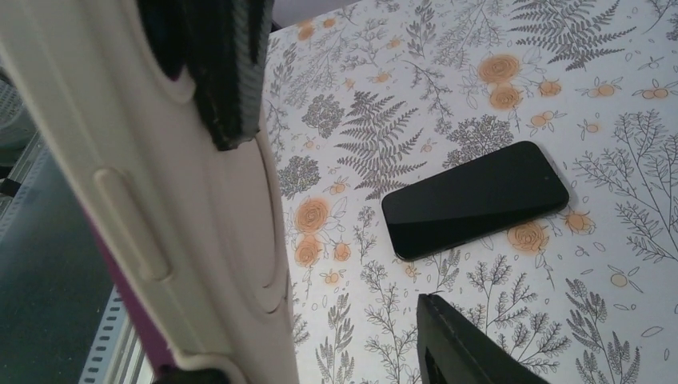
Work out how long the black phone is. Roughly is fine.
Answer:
Along its longest axis, the black phone measures 147 millimetres.
